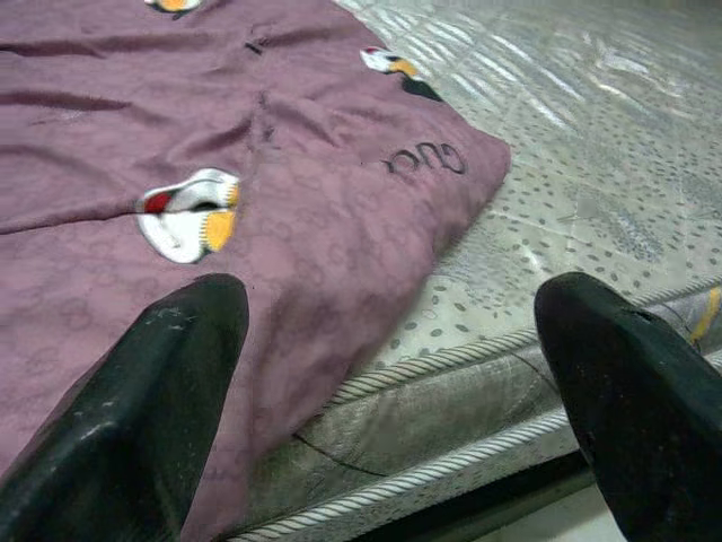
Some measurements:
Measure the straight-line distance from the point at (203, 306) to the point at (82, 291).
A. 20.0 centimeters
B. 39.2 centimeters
A. 20.0 centimeters
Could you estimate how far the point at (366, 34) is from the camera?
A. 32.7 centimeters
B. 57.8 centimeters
B. 57.8 centimeters
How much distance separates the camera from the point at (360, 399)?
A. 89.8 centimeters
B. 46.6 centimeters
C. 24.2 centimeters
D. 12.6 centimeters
C. 24.2 centimeters
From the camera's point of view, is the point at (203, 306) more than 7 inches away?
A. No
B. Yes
A. No
